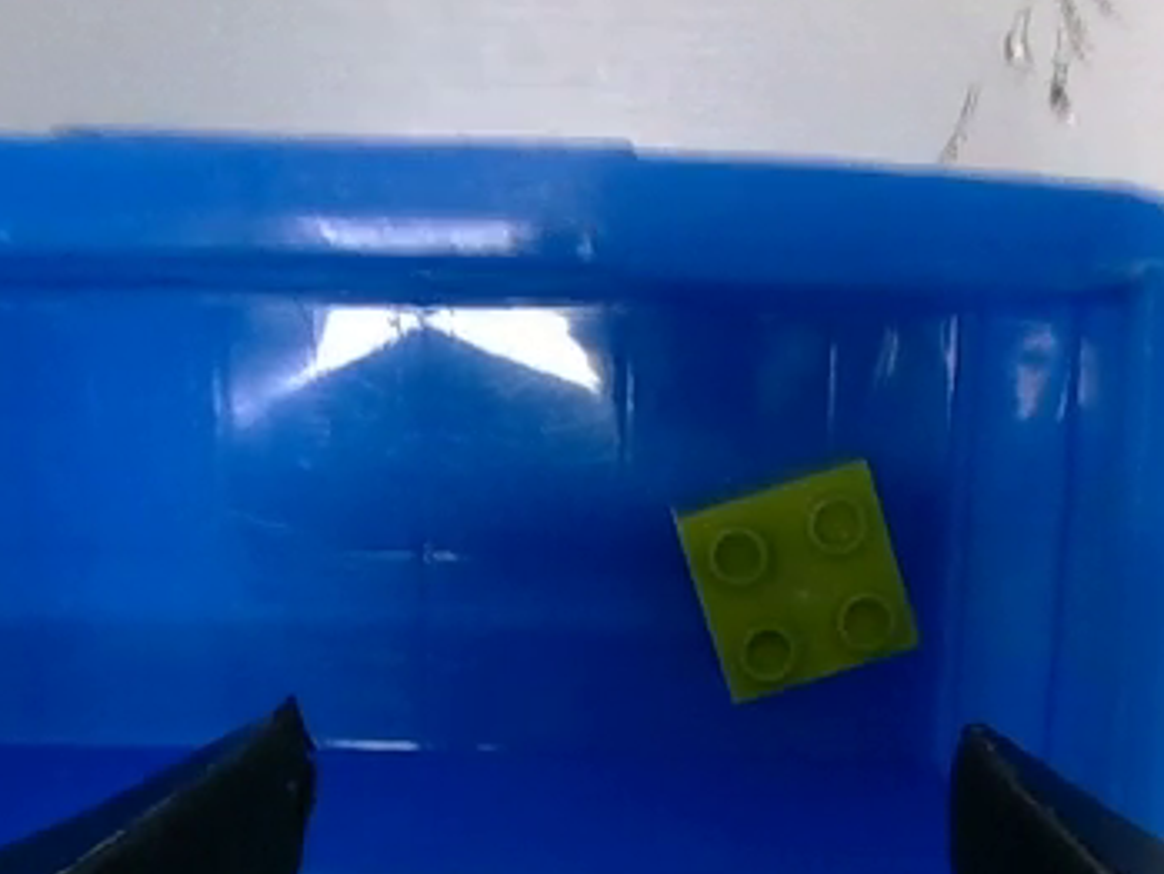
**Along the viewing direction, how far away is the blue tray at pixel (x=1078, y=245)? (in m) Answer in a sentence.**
The estimated depth of the blue tray at pixel (x=1078, y=245) from the camera is 0.139 m.

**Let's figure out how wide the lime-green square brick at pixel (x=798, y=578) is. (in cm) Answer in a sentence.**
The lime-green square brick at pixel (x=798, y=578) is roughly 3.2 cm across.

